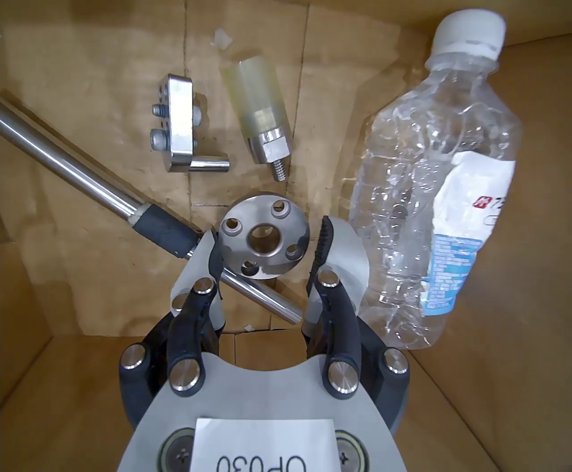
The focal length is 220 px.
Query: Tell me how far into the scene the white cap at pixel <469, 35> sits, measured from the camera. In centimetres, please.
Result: 8.0 cm
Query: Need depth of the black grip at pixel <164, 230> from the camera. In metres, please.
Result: 0.122 m
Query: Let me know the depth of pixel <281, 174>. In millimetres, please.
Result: 123 mm
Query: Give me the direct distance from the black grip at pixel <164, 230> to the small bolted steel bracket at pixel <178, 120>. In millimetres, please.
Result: 59 mm
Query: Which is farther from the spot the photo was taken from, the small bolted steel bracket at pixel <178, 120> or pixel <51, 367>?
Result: pixel <51, 367>
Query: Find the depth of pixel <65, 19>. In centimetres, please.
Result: 8.8 cm
